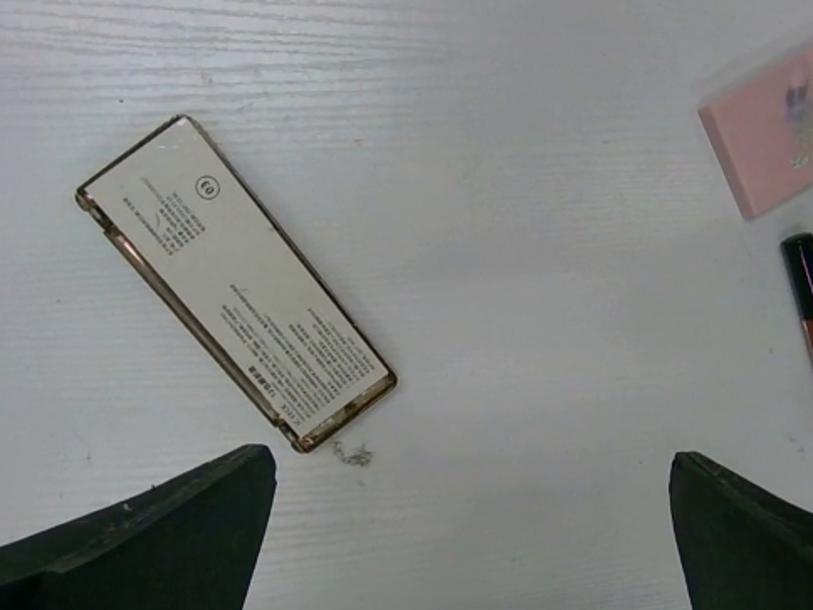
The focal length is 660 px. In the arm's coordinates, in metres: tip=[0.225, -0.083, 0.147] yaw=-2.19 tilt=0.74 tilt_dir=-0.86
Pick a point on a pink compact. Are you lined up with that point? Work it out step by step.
Pink compact: pixel (792, 125)
Spot straight below the gripper: (412, 373)
Gap right in the image ≈ 0.162 m
Gap up in the image ≈ 0.105 m
Image right, in the arm's axes = (cos(yaw), sin(yaw)) = (cos(-2.19), sin(-2.19)) = (-0.580, -0.814)
Image up, in the arm's axes = (-sin(yaw), cos(yaw)) = (0.814, -0.580)
Move = gap right × image right + gap up × image up = 0.162 × (-0.580, -0.814) + 0.105 × (0.814, -0.580) = (-0.008, -0.193) m
Target = tip + move = (0.225, -0.083) + (-0.008, -0.193) = (0.217, -0.276) m
Length of the move = √((-0.008)² + (-0.193)²) = 0.193 m
Lined up (within 0.02 m)? 0.193 ≥ 0.02, so no
